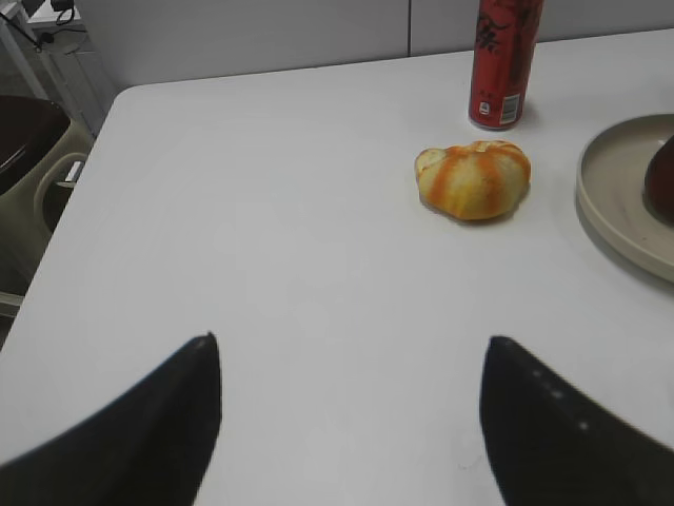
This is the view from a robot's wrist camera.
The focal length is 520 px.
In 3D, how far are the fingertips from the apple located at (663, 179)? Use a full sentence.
The gap between the jaw tips and the apple located at (663, 179) is about 399 mm.
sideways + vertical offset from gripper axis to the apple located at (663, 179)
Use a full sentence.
The in-plane displacement from the gripper axis to the apple located at (663, 179) amounts to 255 mm right and 31 mm down.
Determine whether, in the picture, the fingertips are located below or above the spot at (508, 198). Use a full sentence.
In the picture, the fingertips are below the spot at (508, 198).
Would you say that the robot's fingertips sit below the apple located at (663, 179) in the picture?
Yes.
